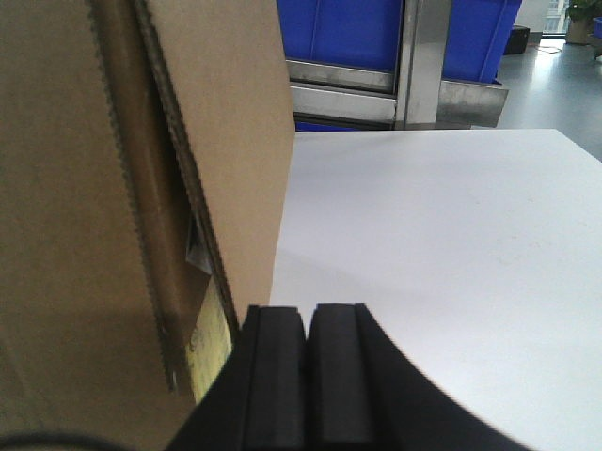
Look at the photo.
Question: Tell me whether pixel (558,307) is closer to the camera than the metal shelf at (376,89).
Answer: yes

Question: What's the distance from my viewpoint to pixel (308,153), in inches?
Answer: Looks like 26.8 inches.

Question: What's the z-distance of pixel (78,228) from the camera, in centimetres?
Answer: Its depth is about 12.8 centimetres.

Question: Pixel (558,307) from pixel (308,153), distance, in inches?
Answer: Around 15.7 inches, point to point.

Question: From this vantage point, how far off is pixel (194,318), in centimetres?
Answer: It's 15.8 centimetres away.

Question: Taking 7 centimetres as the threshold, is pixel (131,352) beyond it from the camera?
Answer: yes

